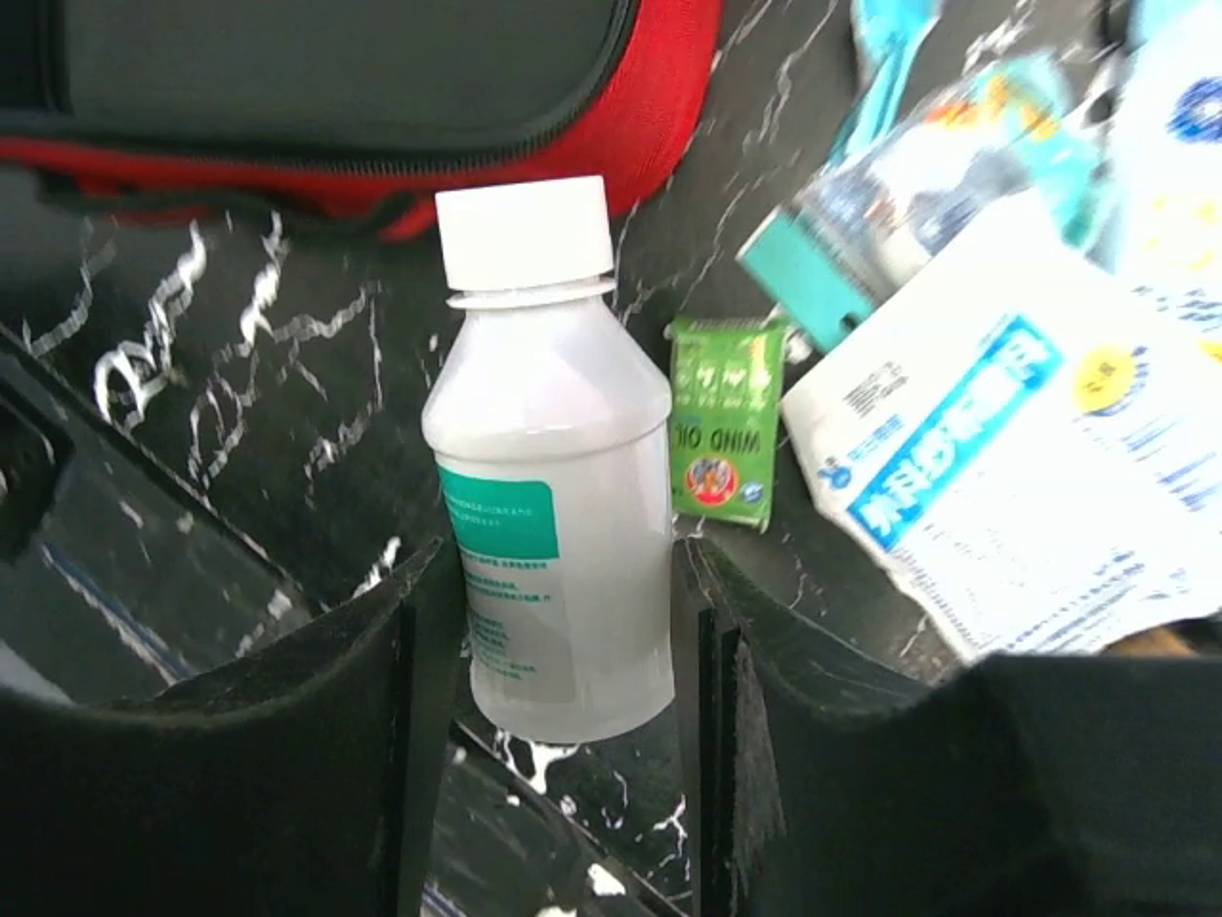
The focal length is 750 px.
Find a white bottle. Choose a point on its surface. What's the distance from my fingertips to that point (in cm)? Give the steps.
Where the fingertips would meet: pixel (571, 550), depth ≈ 14.9 cm
White bottle: pixel (548, 405), depth ≈ 11.8 cm
Ahead = object depth − fingertip depth = 11.8 − 14.9 = -3.1 cm
Right of the fingertips ≈ -0.2 cm
Down from the fingertips ≈ -2.6 cm
Total distance = √(ahead² + right² + down²) = √((-3.1)² + (-0.2)² + (-2.6)²) = 4.1 cm
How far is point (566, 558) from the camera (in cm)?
12.5
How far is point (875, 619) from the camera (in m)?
0.24
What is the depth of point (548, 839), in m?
0.28
